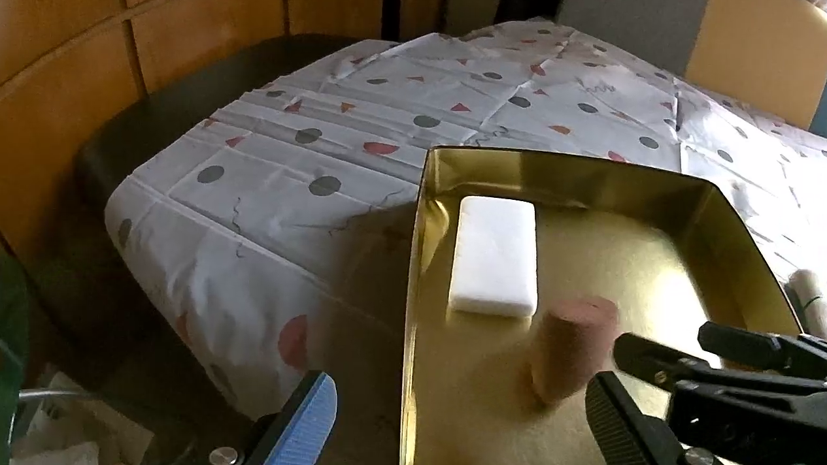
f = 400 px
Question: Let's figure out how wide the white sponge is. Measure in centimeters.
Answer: ~5.8 cm

